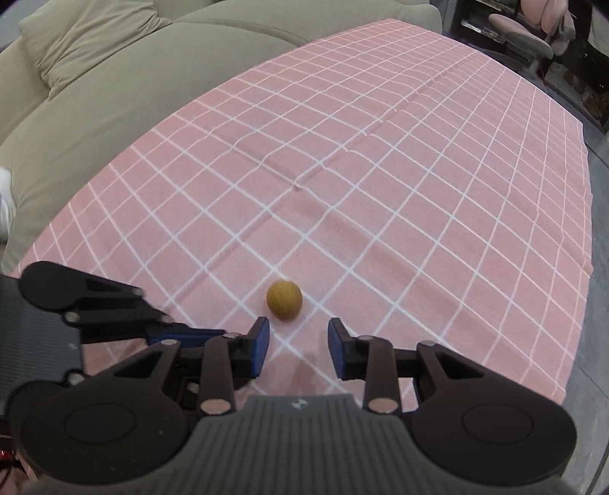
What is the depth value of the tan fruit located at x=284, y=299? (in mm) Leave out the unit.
195
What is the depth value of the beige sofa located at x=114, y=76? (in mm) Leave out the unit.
424
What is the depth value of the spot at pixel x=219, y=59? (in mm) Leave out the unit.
435
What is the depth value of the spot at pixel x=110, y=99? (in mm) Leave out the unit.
381
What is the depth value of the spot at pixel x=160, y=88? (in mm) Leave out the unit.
390
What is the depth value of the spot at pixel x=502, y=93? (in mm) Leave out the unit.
382
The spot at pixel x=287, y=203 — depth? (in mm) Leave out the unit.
256
